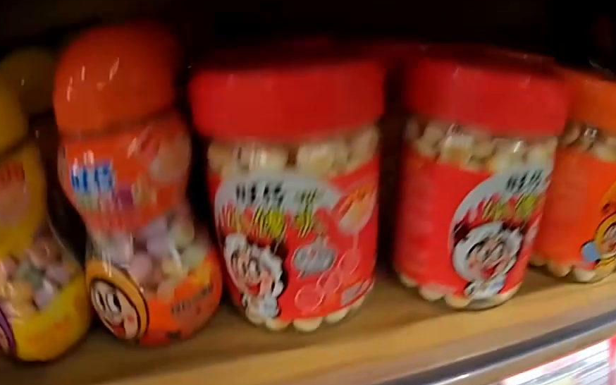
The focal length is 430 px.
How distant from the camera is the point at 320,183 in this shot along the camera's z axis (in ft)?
0.556

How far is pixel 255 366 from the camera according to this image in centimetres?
18.3

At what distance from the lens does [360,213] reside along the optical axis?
0.610 ft

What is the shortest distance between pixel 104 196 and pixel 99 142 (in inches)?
0.91

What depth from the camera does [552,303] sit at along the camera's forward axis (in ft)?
0.696

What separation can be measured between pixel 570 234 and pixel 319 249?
0.151m

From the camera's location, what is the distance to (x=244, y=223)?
0.178 meters

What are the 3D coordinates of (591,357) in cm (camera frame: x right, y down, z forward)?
(15.4, 8.5, 18.6)

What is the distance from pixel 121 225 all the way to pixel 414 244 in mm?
140

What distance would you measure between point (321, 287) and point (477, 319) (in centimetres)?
8.6

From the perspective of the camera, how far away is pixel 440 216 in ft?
0.644

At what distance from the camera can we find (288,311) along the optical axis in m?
0.194

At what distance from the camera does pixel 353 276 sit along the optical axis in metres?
0.196

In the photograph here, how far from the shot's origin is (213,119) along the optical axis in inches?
6.52

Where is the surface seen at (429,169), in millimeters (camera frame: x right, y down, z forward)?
(55, -11, 195)

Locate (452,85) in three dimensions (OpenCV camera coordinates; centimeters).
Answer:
(6.3, -5.0, 18.3)
